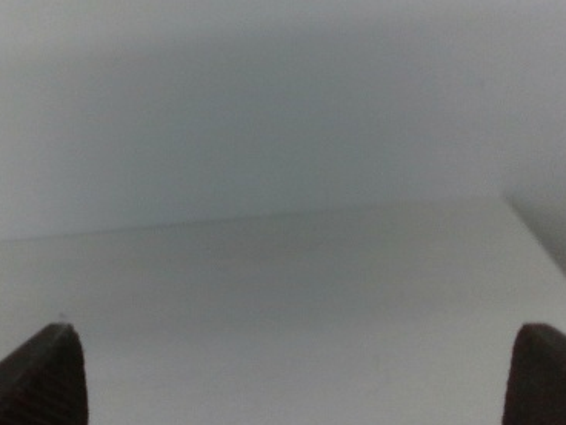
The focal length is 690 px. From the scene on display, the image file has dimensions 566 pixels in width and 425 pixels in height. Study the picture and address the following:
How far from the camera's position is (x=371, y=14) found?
60.7 cm

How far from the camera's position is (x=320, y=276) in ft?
1.865

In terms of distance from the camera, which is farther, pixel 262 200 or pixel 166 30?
pixel 262 200

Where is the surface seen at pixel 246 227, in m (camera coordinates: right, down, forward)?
(-0.034, 0.014, 0.646)

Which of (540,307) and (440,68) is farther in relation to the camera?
(440,68)

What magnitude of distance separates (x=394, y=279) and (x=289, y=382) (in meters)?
0.141

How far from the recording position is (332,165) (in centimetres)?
67.4

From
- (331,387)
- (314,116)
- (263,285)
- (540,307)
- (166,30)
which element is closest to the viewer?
(331,387)

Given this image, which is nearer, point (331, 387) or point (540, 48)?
point (331, 387)

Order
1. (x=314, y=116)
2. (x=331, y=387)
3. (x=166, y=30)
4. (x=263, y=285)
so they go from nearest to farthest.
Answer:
1. (x=331, y=387)
2. (x=263, y=285)
3. (x=166, y=30)
4. (x=314, y=116)

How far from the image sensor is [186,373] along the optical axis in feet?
1.550

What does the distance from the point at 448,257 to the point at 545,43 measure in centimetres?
21.6

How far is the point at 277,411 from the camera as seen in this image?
0.435 metres

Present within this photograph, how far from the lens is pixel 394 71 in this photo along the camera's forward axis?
63.2cm

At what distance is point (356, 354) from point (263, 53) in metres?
0.285

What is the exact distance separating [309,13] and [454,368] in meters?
0.322

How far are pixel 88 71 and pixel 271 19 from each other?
0.171 meters

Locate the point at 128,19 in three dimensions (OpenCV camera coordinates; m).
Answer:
(-0.135, -0.168, 0.599)

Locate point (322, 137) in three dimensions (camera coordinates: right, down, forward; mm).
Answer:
(37, -71, 660)

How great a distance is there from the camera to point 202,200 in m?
0.686

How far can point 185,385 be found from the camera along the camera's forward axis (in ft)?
1.514

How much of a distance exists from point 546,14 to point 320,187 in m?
0.254

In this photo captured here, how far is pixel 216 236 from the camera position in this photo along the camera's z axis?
63.5cm
